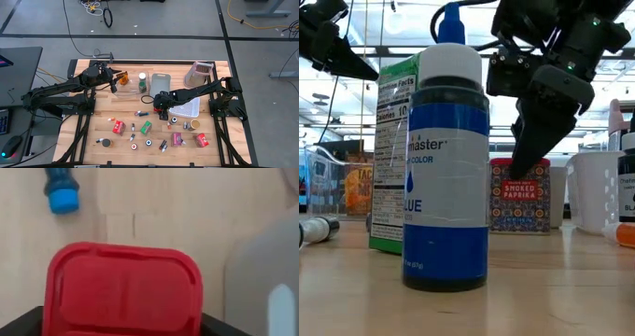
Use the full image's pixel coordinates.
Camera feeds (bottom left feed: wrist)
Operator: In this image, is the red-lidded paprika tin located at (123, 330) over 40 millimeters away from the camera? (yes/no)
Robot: yes
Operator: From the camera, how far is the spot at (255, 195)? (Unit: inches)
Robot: 7.6 inches
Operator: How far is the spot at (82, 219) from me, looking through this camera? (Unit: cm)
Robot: 17.1 centimeters
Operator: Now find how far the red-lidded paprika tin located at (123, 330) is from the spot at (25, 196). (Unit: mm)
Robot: 117 millimeters
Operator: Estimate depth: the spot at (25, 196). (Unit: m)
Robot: 0.167 meters
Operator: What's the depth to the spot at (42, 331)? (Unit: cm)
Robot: 8.4 centimeters
